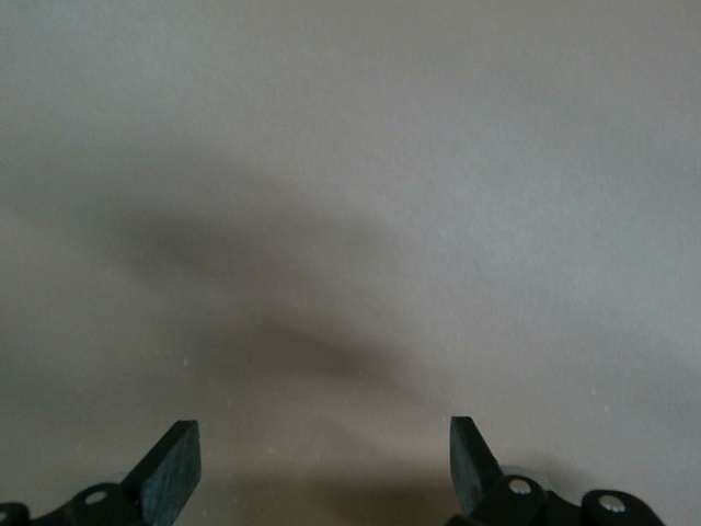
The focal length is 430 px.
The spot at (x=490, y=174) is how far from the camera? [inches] around 8 in
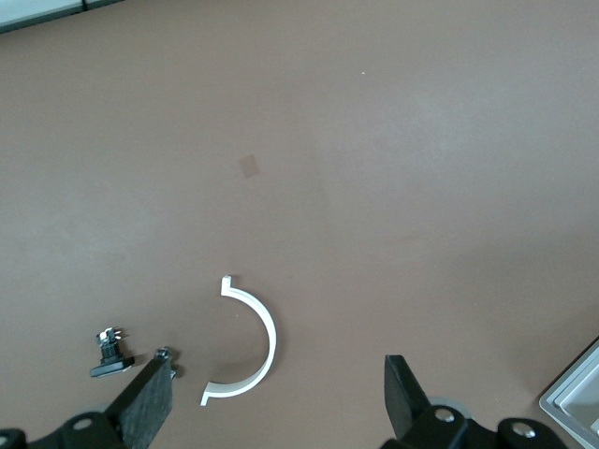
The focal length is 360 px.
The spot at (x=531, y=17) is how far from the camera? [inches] around 21 in
